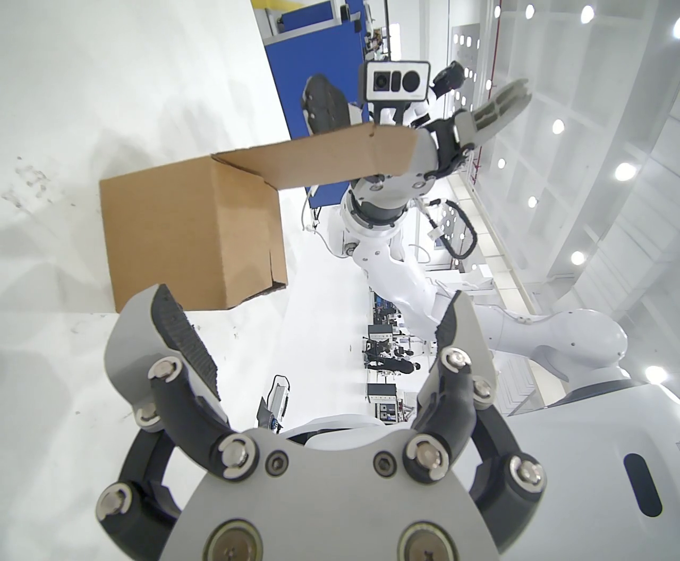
| distant one of point x=487, y=376, point x=278, y=403 | Point x=278, y=403. |
| distance camera to point x=197, y=418 | 63 millimetres. |
| nearer item, point x=346, y=246 vs point x=277, y=9 | Point x=346, y=246. |
| point x=71, y=335 or point x=382, y=261 nearer camera | Point x=71, y=335. |
| point x=487, y=376 ↔ point x=346, y=246 distance | 275 millimetres. |
| point x=71, y=335–point x=278, y=403 distance | 1714 millimetres. |
